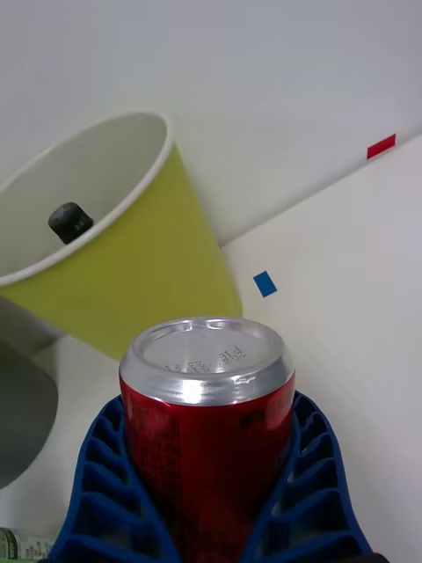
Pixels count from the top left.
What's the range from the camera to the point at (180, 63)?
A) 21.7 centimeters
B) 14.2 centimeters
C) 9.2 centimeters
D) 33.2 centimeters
D
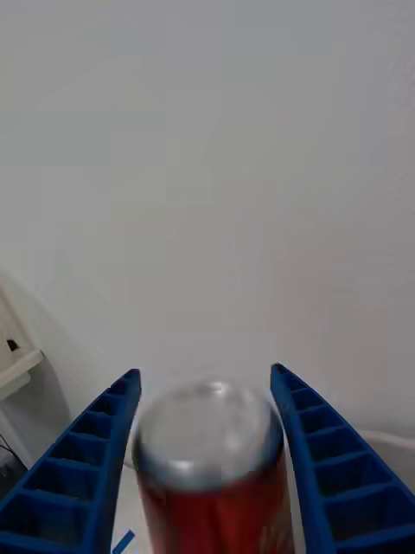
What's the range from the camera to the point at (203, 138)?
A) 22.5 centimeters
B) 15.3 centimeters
A
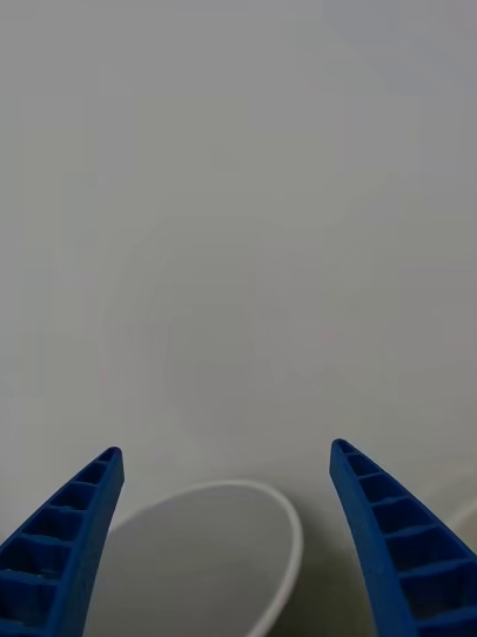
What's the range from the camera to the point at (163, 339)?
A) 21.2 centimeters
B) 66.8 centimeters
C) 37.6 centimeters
C
